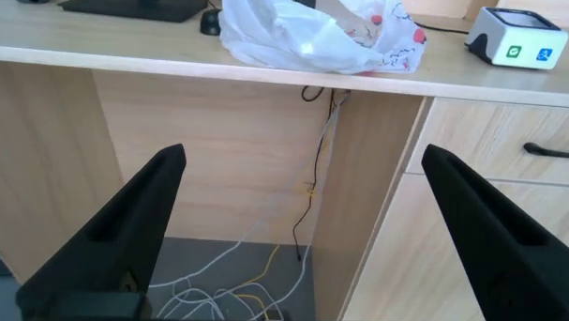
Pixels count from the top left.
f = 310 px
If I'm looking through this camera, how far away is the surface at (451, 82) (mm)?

412 mm

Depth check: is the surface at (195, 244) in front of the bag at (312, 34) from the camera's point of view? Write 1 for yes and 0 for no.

0

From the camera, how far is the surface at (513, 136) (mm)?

453 mm

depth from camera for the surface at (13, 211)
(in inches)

27.2 in

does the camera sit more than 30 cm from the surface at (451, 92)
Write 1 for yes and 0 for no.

1

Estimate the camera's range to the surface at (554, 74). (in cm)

48.1 cm

